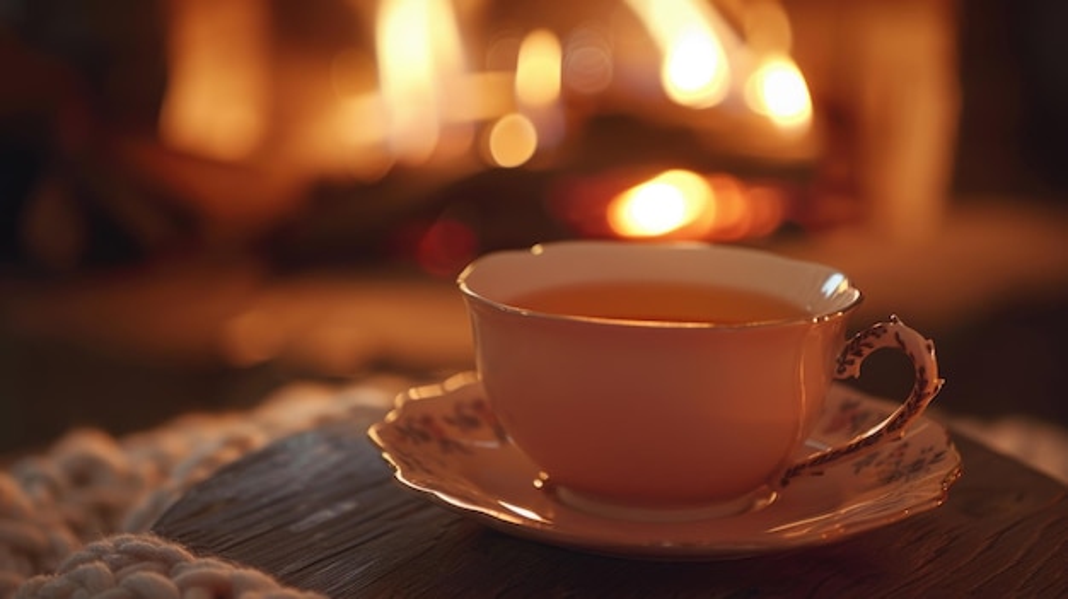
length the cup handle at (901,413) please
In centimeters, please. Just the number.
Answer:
4.9
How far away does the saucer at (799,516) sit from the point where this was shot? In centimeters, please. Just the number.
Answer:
49.5
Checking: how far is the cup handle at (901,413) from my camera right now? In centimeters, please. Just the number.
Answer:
49.6
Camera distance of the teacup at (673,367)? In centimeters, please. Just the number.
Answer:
47.6
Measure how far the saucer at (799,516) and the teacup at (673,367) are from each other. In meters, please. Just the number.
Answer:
0.052
